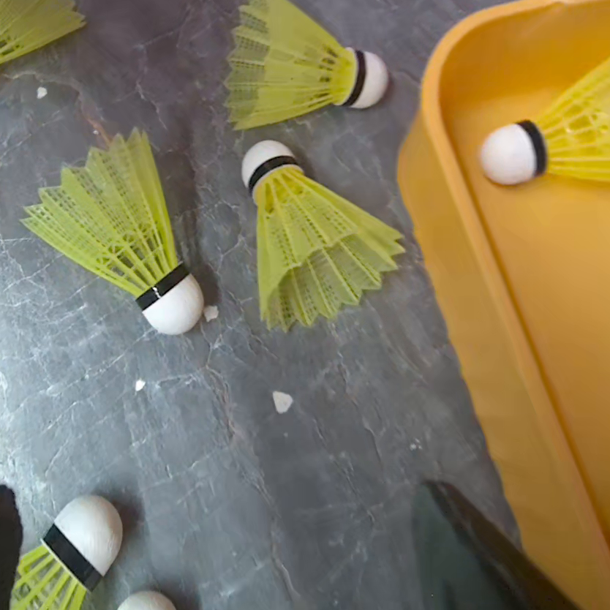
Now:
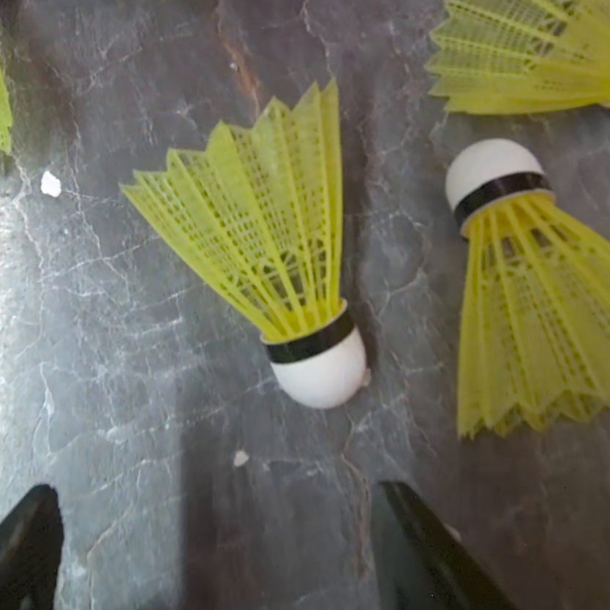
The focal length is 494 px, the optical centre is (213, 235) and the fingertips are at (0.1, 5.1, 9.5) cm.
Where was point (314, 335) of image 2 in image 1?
[159, 284]
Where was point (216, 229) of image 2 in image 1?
[79, 230]
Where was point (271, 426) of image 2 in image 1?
[157, 358]
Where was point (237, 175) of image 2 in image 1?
[82, 194]
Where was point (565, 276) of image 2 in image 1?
[294, 211]
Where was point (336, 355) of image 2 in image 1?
[176, 294]
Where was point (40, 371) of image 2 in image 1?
out of view
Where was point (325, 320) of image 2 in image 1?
[164, 273]
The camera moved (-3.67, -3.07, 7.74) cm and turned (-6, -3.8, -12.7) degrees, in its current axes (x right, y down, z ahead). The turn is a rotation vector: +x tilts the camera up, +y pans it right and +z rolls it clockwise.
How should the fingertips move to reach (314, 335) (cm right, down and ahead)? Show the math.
Match in image 1: (159, 284)
Lens distortion: small
Without the rotation = (159, 284) rotated by (6, 3.8, 12.7) degrees = (188, 223)
Disparity in x = 188 - 314 = -126 px
Pixels from centre = 188 - 213 = -25 px
Depth = (focal length * move right - pixels from centre * move ahead) / disparity = (494 * (-3.67) - (-25) * 7.74) / (-126) = (-1812.98 - (-193.5)) / (-126) = -1619.48 / (-126) = 12.9 cm
Right of the camera = (x - centre x) * depth / focal length = (314 - 213) * 12.9 / 494 = 2.6 cm
Down from the camera = (y - centre y) * depth / focal length = (335 - 235) * 12.9 / 494 = 2.6 cm
Offset = (right, down, depth) - fingertips = (2.6, 2.6, 12.9) - (0.1, 5.1, 9.5) = (2.5, -2.5, 3.4) cm
Would closing now pinch that exact spot? no
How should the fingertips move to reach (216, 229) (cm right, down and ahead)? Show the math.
Match in image 1: (79, 230)
Lens distortion: small
Without the rotation = (79, 230) rotated by (6, 3.8, 12.7) degrees = (122, 153)
Disparity in x = 122 - 216 = -94 px
Pixels from centre = 122 - 213 = -91 px
Depth = (focal length * move right - pixels from centre * move ahead) / disparity = (494 * (-3.67) - (-91) * 7.74) / (-94) = (-1812.98 - (-704.34)) / (-94) = -1108.64 / (-94) = 11.8 cm
Right of the camera = (x - centre x) * depth / focal length = (216 - 213) * 11.8 / 494 = 0.1 cm
Down from the camera = (y - centre y) * depth / focal length = (229 - 235) * 11.8 / 494 = -0.1 cm
Offset = (right, down, depth) - fingertips = (0.1, -0.1, 11.8) - (0.1, 5.1, 9.5) = (0.0, -5.2, 2.3) cm
Would closing now pinch that exact spot? no
